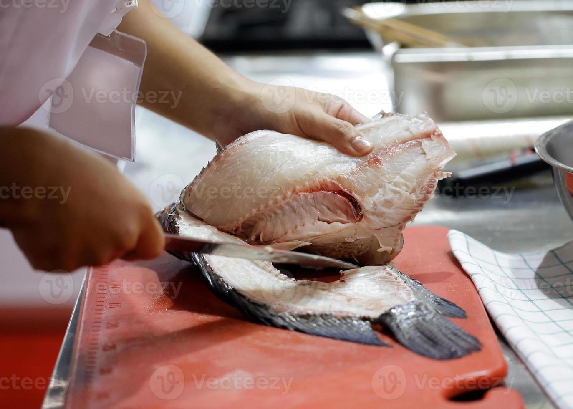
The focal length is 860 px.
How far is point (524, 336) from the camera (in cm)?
74.4
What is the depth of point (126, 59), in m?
0.928
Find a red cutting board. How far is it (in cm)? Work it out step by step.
Position in the image: (262, 357)
Edges: (76, 343), (499, 350)
Apparent span = sqrt((499 - 76)^2 + (350 - 343)^2) = 423 px
Physical span ≈ 36.0 cm
Distance from the camera = focal length * physical span / apparent span = 860 * 36.0 / 423 = 73.2 cm
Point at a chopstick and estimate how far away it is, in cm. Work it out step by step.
Position in the image: (399, 30)
Edges: (342, 13), (463, 46)
Apparent span = sqrt((463 - 342)^2 + (46 - 13)^2) = 125 px
Physical span ≈ 20.9 cm
Distance from the camera = focal length * physical span / apparent span = 860 * 20.9 / 125 = 143.8 cm
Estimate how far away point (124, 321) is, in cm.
79.2
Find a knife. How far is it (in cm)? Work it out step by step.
Position in the image: (249, 252)
Edges: (165, 241), (357, 266)
Apparent span = sqrt((357 - 165)^2 + (266 - 241)^2) = 194 px
Physical span ≈ 17.2 cm
Distance from the camera = focal length * physical span / apparent span = 860 * 17.2 / 194 = 76.2 cm
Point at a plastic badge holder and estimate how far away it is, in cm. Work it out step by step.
Position in the image: (101, 95)
Edges: (87, 147), (119, 32)
Apparent span = sqrt((119 - 87)^2 + (147 - 32)^2) = 119 px
Physical span ≈ 13.2 cm
Distance from the camera = focal length * physical span / apparent span = 860 * 13.2 / 119 = 95.4 cm
